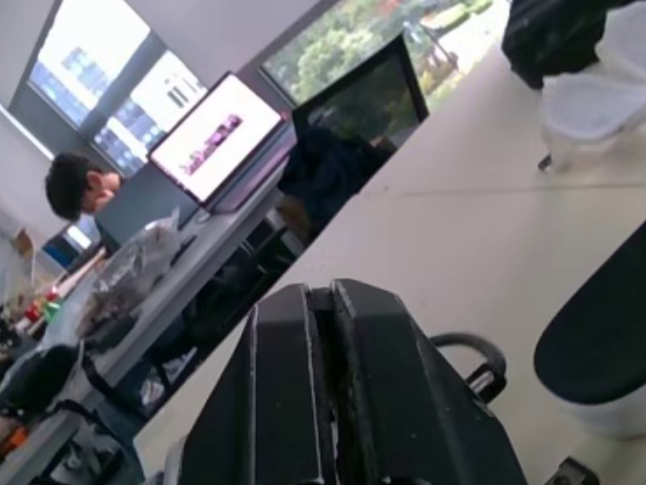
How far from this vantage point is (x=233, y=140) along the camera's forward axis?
176.8 cm

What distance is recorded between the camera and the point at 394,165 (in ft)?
2.674

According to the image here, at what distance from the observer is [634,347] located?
28.2cm

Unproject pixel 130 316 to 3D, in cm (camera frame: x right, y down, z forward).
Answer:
(-43.1, 16.6, 149.0)

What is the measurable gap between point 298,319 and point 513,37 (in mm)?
592

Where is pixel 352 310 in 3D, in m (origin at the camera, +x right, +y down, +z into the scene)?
(0.003, 0.008, 0.083)

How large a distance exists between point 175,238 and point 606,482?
57.29 inches

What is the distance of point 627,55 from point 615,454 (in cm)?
30.8

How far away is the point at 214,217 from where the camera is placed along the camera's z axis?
5.580 ft

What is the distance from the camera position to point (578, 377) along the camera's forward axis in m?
0.293

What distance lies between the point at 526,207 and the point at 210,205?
1336 mm

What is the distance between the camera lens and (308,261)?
0.767 meters

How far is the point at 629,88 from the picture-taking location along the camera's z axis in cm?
43.9

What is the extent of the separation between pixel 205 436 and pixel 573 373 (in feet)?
0.852

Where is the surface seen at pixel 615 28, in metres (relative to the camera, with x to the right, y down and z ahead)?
(0.206, -0.151, 0.492)

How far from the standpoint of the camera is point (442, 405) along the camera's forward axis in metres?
0.068

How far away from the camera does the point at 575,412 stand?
287 mm
